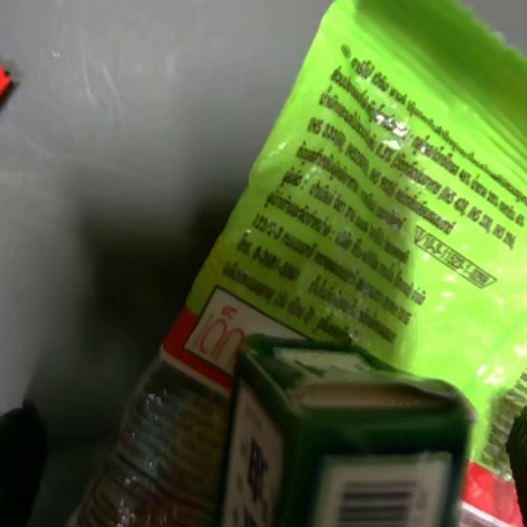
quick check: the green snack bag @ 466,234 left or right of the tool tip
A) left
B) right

B)

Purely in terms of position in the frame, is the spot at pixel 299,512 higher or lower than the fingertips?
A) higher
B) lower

B)

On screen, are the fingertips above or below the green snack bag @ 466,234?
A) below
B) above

A)

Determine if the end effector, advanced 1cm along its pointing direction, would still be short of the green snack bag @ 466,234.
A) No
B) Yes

B)

